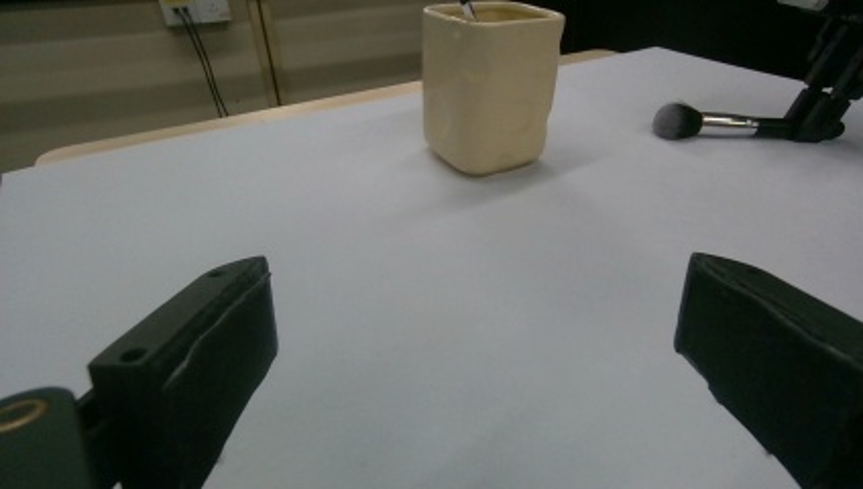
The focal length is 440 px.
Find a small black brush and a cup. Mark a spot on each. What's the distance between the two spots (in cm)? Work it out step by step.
Small black brush: pixel (680, 123), depth: about 38.5 cm
Cup: pixel (489, 56), depth: about 28.0 cm
Difference across the image: about 18.2 cm
Depth difference = 38.5 - 28.0 = 10.5 cm
Straight-line distance = sqrt(difference across the image^2 + depth difference^2) = sqrt(18.2^2 + 10.5^2) = 21.0 cm
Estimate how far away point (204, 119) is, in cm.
134.9
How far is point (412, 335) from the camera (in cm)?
21.3
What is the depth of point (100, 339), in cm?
21.1
